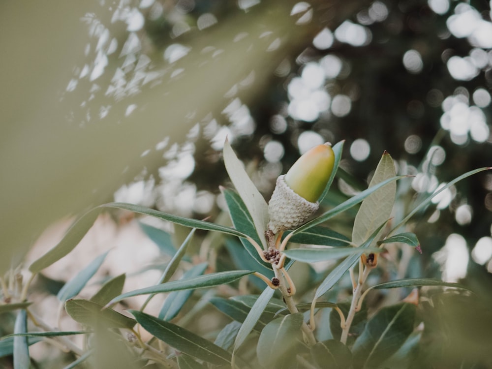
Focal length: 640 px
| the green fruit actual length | 18 mm. |
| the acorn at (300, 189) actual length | 32 mm. |
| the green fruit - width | 11 mm. |
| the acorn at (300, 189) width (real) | 14 mm. |
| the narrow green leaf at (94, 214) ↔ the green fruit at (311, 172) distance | 70 mm. |
